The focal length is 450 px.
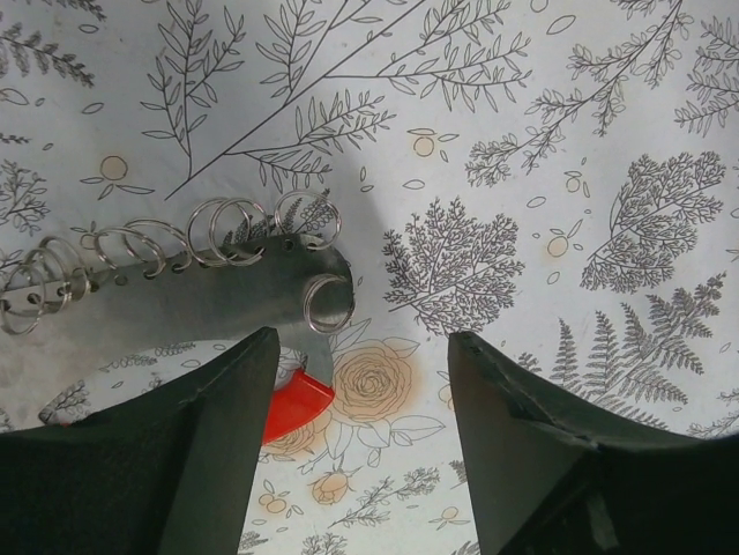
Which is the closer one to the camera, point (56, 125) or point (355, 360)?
point (56, 125)

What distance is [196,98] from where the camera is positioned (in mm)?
147

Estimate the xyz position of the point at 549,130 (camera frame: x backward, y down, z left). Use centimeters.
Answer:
(-17.1, -5.9, -6.8)

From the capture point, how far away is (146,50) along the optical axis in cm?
14.0

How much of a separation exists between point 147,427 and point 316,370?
0.12 m

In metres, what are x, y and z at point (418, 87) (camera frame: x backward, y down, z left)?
(-0.158, -0.069, -0.016)

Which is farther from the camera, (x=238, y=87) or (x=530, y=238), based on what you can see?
(x=530, y=238)

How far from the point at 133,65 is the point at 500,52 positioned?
123 millimetres

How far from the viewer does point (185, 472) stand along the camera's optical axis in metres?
0.07

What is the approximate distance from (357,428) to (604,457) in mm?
159

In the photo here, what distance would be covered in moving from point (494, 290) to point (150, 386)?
0.14 meters

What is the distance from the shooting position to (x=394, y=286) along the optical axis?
0.594 ft

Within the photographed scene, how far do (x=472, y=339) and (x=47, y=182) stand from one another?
147mm

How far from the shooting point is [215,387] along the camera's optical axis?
92mm

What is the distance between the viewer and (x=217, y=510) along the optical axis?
9.1 centimetres

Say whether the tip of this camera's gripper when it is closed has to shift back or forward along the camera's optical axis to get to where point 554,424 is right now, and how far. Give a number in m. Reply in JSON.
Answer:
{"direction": "back", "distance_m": 0.076}

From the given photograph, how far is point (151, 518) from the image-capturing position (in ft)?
0.22

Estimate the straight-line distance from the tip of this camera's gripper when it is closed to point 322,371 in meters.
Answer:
0.05

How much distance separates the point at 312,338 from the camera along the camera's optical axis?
7.18 inches

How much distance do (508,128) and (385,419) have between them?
132mm

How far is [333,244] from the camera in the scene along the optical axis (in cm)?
17.1

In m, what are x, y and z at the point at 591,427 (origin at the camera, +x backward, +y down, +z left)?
(-0.071, 0.023, -0.035)

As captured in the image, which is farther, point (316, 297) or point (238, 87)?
point (316, 297)

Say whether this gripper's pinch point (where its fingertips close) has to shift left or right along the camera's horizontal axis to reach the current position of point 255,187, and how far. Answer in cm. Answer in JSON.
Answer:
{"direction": "left", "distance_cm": 3.8}

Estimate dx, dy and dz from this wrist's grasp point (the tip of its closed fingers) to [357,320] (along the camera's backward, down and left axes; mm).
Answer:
(-34, -3, 2)
